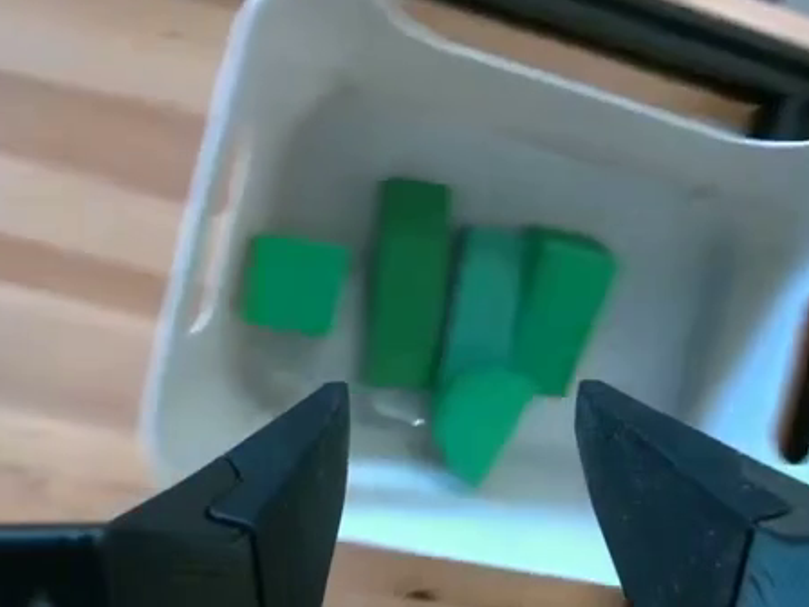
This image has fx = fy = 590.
1. how far is the green block located at column 297, row 266 off the gripper centerline, left or right in m?
0.050 left
2. tcp to the green block located at column 297, row 266 along the approach axis, how far
In m, please.
0.091
3. Which way should you move, and how far in each direction, so you point directly at the white bin located at column 746, row 224 in m?
0.112 right / 0.007 up
4. The white bin located at column 746, row 224: still ahead of the fingertips after they advance 0.3 meters in the direction they face? Return a boolean.
False
